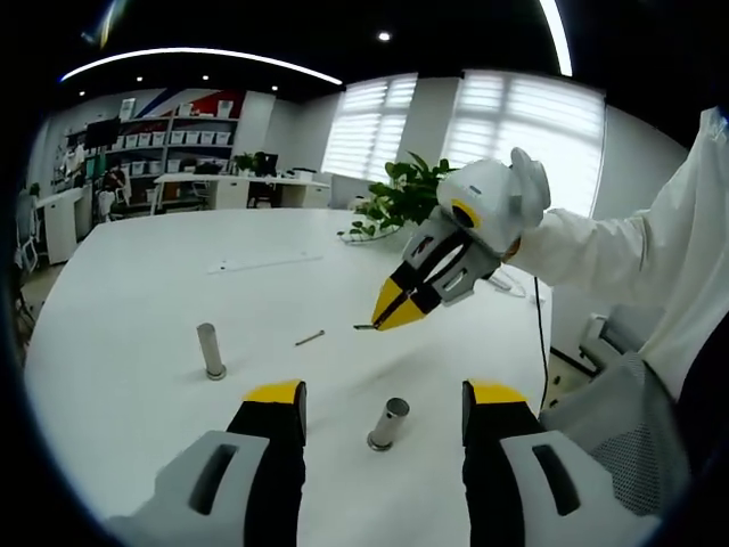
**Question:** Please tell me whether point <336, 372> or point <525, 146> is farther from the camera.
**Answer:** point <525, 146>

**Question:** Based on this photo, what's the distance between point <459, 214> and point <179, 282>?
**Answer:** 46cm

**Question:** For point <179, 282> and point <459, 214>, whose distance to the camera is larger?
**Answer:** point <179, 282>

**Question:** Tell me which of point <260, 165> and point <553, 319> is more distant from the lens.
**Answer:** point <260, 165>

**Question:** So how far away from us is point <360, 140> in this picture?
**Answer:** 331cm

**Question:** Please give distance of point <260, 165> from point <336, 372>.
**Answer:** 358cm

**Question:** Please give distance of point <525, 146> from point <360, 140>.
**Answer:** 242cm

